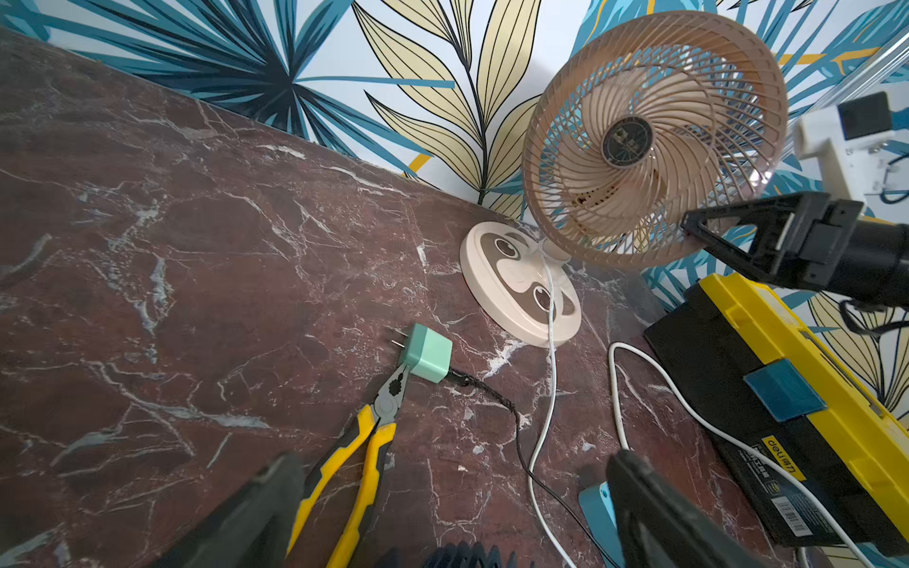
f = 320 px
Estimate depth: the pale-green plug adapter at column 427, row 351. 30.9 centimeters.
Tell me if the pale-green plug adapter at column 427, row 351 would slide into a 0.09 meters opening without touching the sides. Yes.
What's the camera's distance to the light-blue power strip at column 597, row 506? 31.0 centimeters.
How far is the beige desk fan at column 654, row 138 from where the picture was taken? 35.0 centimeters.
